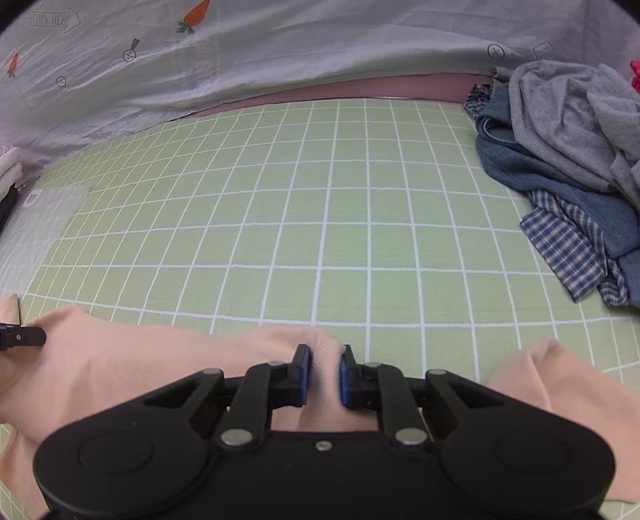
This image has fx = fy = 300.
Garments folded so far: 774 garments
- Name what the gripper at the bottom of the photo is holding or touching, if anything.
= a peach-coloured cloth
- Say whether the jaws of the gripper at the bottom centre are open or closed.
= The gripper is nearly closed.
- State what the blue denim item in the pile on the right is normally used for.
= wearing as clothing
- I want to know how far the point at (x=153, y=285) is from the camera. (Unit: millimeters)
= 239
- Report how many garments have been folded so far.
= 774 garments
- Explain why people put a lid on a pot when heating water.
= A lid traps heat so the water boils faster.
